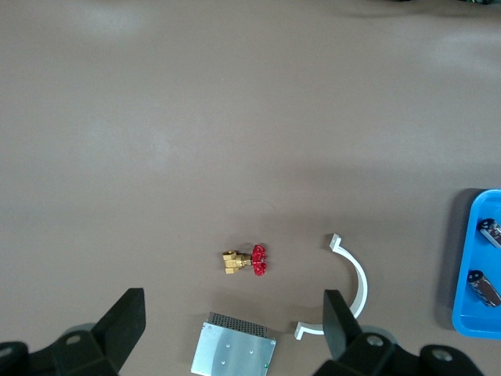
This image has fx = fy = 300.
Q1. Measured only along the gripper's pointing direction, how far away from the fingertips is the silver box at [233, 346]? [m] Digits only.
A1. 0.339

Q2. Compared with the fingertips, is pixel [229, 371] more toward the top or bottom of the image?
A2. bottom

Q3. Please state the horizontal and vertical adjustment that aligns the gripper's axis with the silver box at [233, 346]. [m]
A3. left: 0.024 / down: 0.237

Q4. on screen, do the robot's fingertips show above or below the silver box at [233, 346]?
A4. above

